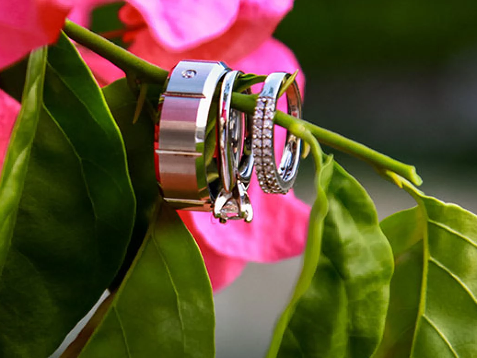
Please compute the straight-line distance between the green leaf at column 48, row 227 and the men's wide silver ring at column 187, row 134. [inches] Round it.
1 in

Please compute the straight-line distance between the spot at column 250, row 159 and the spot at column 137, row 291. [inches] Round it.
1 in

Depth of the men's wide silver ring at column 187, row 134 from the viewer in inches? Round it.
9 in

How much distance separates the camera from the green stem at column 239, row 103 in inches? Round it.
9 in

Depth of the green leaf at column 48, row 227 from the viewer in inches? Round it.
9 in

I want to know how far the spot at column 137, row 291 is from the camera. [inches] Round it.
9 in

